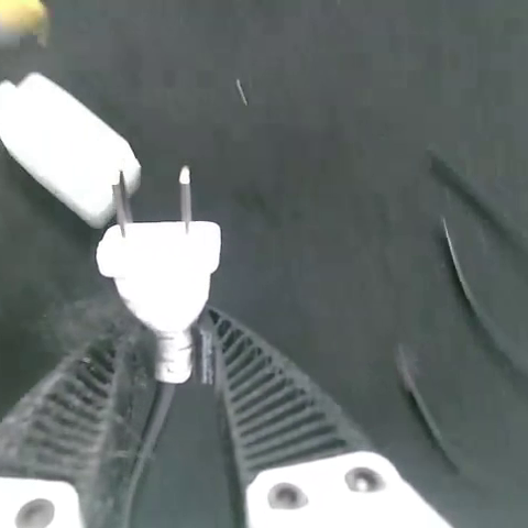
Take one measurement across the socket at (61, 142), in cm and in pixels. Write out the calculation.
Physical size ≈ 3.4 cm
Opposite edges: (33, 176), (89, 111)
Apparent size = √((89 - 33)² + (176 - 111)²) = 86 px
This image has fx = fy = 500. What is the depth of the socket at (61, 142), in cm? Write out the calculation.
Depth = focal length × physical size / apparent size = 500 × 3.4 / 86 = 19.8 cm
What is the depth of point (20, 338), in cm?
19.6
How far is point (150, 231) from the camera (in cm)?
10.9
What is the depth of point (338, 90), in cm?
24.7
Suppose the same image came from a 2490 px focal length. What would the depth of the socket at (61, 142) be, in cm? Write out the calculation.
Depth = focal length × physical size / apparent size = 2490 × 3.4 / 86 = 98.4 cm
